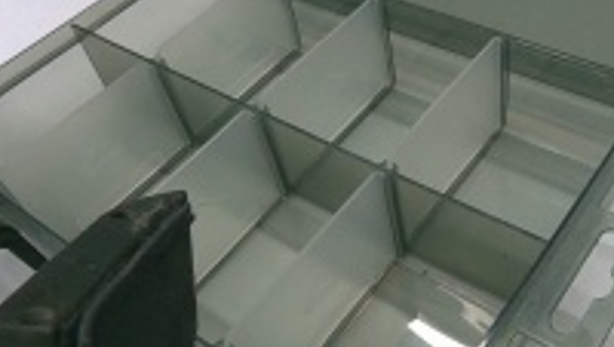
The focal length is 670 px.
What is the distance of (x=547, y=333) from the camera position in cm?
14.3

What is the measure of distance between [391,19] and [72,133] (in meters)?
0.112

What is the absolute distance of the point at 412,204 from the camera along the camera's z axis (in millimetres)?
179

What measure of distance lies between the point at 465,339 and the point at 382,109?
100mm

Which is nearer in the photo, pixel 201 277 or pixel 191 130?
pixel 201 277

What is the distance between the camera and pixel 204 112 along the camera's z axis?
0.227 meters

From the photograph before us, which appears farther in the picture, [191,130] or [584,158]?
[191,130]

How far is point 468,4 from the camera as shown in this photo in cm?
28.4

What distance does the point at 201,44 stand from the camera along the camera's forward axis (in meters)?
0.245

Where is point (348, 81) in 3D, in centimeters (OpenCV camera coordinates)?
(1.5, -3.3, 23.7)

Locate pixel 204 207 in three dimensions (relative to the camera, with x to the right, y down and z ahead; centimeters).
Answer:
(-3.0, 1.0, 20.5)

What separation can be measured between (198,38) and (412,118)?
0.082 m

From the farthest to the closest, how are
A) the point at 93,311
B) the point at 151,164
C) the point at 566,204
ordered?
1. the point at 151,164
2. the point at 566,204
3. the point at 93,311

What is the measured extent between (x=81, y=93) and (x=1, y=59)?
84mm

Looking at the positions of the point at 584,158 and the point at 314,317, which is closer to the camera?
the point at 314,317

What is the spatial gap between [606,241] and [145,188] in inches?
6.26

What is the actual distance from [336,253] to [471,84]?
0.226ft

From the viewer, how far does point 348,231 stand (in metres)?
0.175

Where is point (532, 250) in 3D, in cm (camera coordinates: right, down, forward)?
(5.5, 1.9, 15.7)

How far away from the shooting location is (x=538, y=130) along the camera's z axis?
0.737 feet

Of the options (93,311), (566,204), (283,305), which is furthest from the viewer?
(566,204)

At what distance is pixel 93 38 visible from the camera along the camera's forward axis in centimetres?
24.7

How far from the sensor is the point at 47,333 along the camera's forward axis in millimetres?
63
